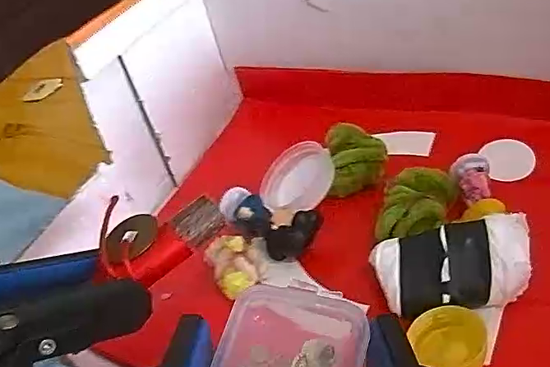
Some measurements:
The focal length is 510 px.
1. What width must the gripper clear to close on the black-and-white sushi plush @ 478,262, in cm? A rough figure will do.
roughly 3 cm
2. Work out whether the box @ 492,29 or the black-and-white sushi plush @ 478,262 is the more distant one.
the box
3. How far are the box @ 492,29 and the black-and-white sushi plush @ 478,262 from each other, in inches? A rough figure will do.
roughly 5 in
